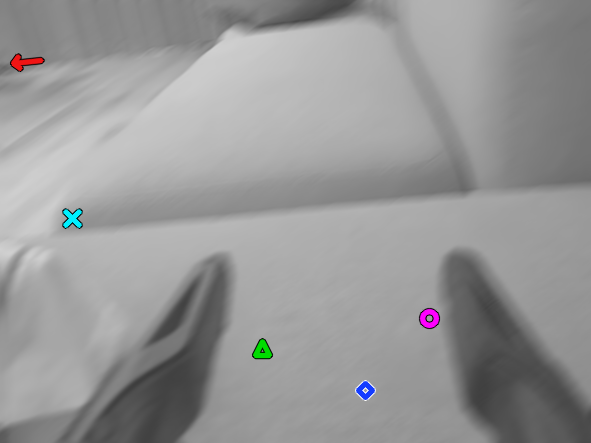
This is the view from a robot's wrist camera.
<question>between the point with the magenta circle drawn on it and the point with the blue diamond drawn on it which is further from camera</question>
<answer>point with the magenta circle drawn on it</answer>
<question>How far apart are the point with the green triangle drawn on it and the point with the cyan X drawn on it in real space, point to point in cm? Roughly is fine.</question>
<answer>49</answer>
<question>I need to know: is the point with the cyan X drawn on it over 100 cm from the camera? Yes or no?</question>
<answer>No</answer>
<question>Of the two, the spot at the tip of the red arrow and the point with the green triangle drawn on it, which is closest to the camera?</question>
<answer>point with the green triangle drawn on it</answer>
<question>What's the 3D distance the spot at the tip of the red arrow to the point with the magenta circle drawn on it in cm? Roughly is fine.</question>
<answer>448</answer>
